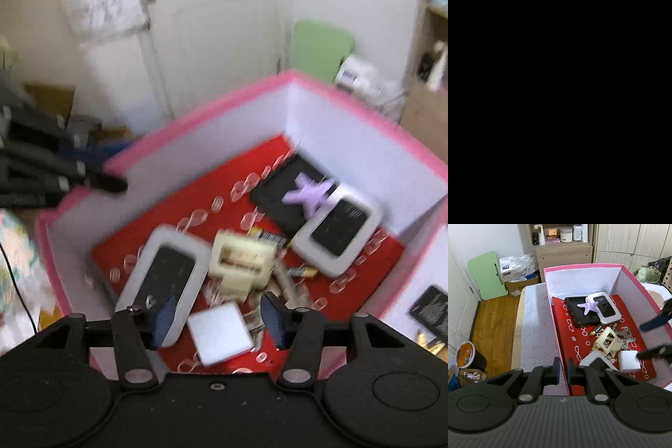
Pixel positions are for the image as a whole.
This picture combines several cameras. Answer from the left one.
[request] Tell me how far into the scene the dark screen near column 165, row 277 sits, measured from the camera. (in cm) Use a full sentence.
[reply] In this image, the depth of the dark screen near column 165, row 277 is roughly 23 cm.
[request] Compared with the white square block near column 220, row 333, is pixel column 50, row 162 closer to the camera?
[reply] Yep
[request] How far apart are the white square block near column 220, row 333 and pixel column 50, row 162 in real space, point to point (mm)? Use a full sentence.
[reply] The distance from the white square block near column 220, row 333 to pixel column 50, row 162 is 176 mm.
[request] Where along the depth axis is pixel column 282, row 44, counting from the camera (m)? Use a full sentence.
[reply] The camera is separated from pixel column 282, row 44 by 1.30 m.
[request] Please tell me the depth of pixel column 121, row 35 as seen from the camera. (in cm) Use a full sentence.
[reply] The z-distance from the camera to pixel column 121, row 35 is 82 cm.
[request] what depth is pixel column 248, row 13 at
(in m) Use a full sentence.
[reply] The camera is separated from pixel column 248, row 13 by 1.05 m.
